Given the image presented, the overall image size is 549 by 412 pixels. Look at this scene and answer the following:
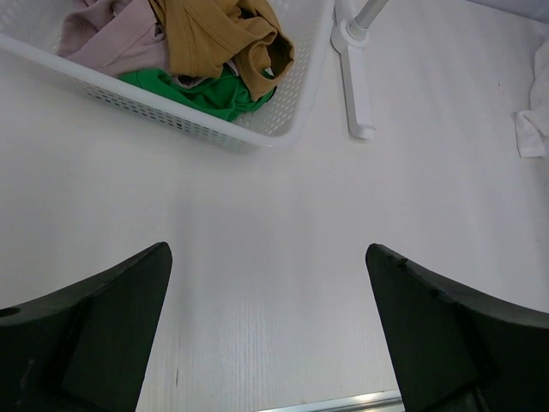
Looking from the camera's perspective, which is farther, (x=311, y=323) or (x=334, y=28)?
(x=334, y=28)

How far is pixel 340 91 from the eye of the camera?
51.3cm

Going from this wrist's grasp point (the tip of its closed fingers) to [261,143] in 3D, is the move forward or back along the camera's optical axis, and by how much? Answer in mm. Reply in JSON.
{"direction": "forward", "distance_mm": 179}

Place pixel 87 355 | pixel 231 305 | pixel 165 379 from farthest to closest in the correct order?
1. pixel 231 305
2. pixel 165 379
3. pixel 87 355

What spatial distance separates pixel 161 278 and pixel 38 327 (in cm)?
7.1

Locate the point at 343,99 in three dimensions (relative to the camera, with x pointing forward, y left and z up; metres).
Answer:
(0.510, -0.104, 0.167)

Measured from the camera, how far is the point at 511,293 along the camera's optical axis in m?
0.502

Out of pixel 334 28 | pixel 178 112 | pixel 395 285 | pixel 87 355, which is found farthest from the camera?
pixel 334 28

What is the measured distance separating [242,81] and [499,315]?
13.84 inches

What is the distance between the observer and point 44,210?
13.47 inches

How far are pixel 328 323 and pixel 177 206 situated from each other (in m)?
0.226

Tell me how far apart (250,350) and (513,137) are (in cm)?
60.1

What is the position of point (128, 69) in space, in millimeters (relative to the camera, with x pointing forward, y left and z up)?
(314, 140, 133)

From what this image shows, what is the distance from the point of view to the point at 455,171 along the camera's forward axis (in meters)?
0.541

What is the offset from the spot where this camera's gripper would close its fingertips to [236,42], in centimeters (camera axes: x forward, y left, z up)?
(16.4, 3.5, 17.6)

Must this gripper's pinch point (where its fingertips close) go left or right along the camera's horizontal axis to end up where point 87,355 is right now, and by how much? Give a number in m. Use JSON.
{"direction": "left", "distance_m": 0.045}

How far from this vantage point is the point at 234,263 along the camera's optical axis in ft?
1.269

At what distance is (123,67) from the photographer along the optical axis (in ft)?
1.024

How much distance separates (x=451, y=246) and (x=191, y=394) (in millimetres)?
401

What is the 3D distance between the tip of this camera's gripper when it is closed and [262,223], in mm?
263

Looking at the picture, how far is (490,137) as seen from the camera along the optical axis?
592 millimetres

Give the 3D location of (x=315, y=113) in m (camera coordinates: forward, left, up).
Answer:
(0.485, -0.057, 0.138)

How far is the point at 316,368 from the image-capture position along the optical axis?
0.381 m

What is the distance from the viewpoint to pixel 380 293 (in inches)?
5.27

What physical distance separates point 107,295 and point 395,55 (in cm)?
61.9

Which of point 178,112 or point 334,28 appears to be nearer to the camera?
point 178,112

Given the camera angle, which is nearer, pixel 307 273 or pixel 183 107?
pixel 183 107
